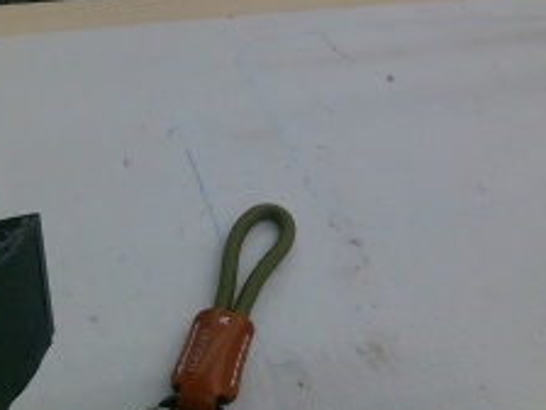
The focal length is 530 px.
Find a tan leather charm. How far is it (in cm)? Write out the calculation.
Pixel: (210, 362)
Opposite edges: (182, 355), (241, 370)
Size in pixels = √((241 − 182)² + (370 − 355)²) = 61 px
Physical size ≈ 2.2 cm
Depth = focal length × physical size / size in pixels = 530 × 2.2 / 61 = 19.1 cm
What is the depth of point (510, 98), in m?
0.340
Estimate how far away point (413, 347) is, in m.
0.215
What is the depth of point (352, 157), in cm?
29.0
